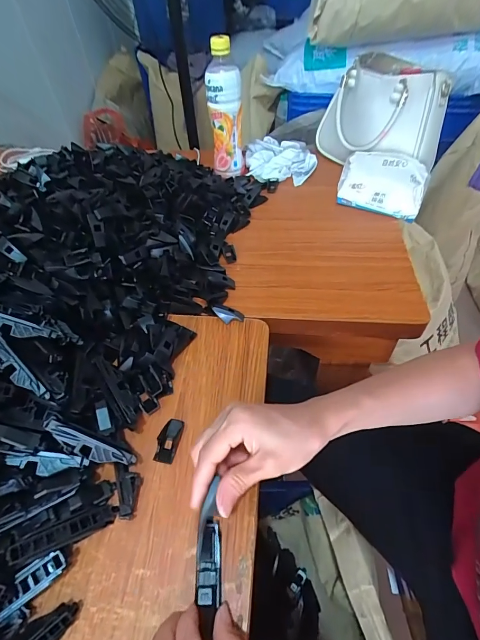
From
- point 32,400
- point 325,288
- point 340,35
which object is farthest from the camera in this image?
point 340,35

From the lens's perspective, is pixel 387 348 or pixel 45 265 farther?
pixel 387 348

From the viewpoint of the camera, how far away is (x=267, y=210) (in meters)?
0.599

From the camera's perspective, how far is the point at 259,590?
58.8 centimetres

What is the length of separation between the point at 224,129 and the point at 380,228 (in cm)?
32.4

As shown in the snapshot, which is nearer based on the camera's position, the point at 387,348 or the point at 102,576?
the point at 102,576

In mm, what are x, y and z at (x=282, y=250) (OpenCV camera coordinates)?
(65, -106, 528)

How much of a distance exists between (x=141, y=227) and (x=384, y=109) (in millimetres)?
464

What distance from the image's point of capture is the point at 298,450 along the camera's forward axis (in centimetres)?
26.9

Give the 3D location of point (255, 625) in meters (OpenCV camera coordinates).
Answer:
(0.024, 0.484, 0.544)

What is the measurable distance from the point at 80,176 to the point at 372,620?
2.171ft

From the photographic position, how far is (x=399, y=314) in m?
0.432

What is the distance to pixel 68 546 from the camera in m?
0.274

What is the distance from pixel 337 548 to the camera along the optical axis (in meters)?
0.466

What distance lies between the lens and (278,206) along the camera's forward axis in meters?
0.603

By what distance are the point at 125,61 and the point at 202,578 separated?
2.330m

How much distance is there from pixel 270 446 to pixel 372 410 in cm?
10.3

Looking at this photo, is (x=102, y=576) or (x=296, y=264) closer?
(x=102, y=576)

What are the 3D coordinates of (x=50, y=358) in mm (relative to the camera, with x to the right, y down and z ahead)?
(-185, 37, 335)

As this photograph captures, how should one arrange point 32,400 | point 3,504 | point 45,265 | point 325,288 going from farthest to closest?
point 325,288 > point 45,265 > point 32,400 > point 3,504

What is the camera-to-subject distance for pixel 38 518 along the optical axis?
279 millimetres

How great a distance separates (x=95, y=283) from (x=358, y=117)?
0.539 meters

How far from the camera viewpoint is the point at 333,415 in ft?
0.942
